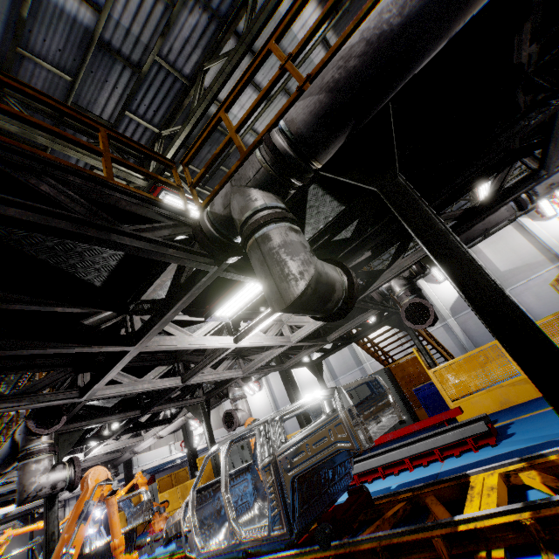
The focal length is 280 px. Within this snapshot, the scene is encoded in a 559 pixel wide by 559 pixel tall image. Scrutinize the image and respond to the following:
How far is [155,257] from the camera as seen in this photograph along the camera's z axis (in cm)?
272

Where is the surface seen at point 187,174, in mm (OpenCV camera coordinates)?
(-1379, -1575, 4184)

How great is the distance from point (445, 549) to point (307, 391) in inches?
1099

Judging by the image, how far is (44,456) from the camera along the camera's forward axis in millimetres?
5125

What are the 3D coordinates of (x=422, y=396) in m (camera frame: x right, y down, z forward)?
(4.53, 3.70, 8.86)

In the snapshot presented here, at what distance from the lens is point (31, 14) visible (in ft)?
16.2

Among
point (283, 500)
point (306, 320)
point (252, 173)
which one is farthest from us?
point (306, 320)

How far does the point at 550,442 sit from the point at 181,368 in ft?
22.6

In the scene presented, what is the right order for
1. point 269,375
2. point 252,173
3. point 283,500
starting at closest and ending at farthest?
1. point 252,173
2. point 283,500
3. point 269,375

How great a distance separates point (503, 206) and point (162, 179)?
5.79 meters

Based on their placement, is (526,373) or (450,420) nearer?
(526,373)

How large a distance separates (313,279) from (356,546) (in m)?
3.29

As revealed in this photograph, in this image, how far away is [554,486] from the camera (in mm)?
2689

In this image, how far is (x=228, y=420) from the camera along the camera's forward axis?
8.02 meters

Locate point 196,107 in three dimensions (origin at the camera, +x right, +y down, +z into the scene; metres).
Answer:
(-1.86, -3.83, 6.24)

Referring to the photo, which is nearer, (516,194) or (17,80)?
(17,80)

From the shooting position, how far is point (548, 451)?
3201 millimetres

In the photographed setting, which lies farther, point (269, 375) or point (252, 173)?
point (269, 375)

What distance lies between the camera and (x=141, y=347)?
13.8 feet

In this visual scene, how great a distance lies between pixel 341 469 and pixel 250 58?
8.84 metres

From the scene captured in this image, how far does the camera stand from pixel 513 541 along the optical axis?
2365 mm

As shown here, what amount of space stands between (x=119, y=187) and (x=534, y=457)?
5.50 metres

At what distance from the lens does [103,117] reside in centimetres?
660
